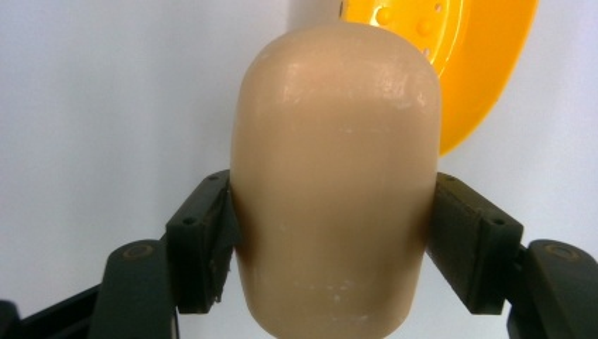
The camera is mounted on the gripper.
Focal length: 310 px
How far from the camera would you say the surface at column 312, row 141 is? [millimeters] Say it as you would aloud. seventy-three millimetres
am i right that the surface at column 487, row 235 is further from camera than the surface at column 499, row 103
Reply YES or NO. NO
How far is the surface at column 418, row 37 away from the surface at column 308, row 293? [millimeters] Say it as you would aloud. one hundred forty-five millimetres
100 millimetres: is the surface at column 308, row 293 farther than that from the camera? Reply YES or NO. NO
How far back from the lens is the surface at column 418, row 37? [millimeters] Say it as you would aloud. one hundred sixty-three millimetres
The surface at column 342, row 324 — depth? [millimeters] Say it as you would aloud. eighty-six millimetres
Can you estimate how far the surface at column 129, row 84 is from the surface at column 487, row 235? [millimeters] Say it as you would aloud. one hundred sixty-seven millimetres
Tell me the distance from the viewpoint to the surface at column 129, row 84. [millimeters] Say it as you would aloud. one hundred fifty-seven millimetres
